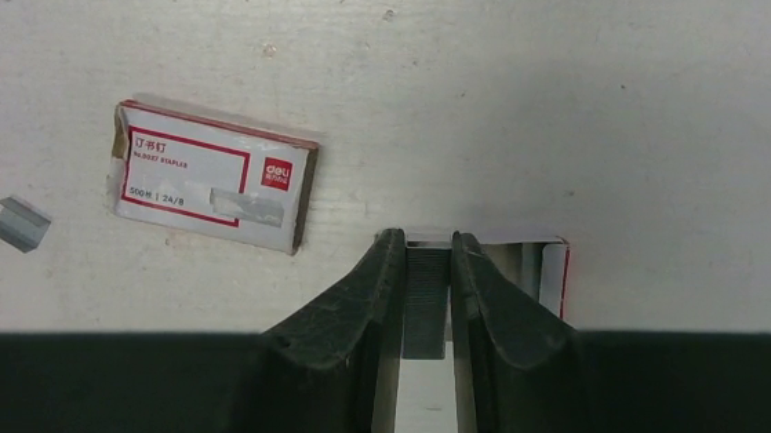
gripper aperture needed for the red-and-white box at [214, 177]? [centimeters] Just about 4.2 centimeters.
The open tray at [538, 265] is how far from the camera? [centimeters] Around 19.8 centimeters.
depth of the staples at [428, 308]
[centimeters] Somewhere near 13.5 centimeters.
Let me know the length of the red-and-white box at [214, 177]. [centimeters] About 6.8 centimeters.
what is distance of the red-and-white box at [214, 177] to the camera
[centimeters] Estimated at 18.2 centimeters.
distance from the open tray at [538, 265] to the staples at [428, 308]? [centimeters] Around 7.4 centimeters.
